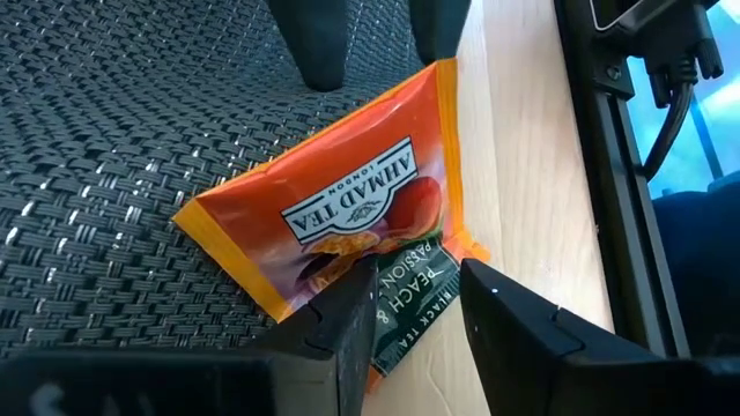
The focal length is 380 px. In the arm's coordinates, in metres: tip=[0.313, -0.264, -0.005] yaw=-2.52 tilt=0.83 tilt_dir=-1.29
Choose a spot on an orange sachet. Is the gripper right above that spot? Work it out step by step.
Orange sachet: at (335, 220)
Going straight down, the gripper lands at: (407, 277)
Offset right in the picture ≈ -0.027 m
Offset up in the picture ≈ 0.007 m
Picture right, in the arm's axes = (cos(yaw), sin(yaw)) = (cos(-2.52), sin(-2.52)) = (-0.813, -0.582)
Picture up, in the arm's axes = (-sin(yaw), cos(yaw)) = (0.582, -0.813)
Move = offset right · picture right + offset up · picture up = -0.027 · (-0.813, -0.582) + 0.007 · (0.582, -0.813) = (0.026, 0.010) m
New position = tip + move = (0.313, -0.264) + (0.026, 0.010) = (0.339, -0.254) m
Distance to move = √(0.026² + 0.010²) = 0.028 m
Lined up (within 0.02 m)? 0.028 ≥ 0.02, so no
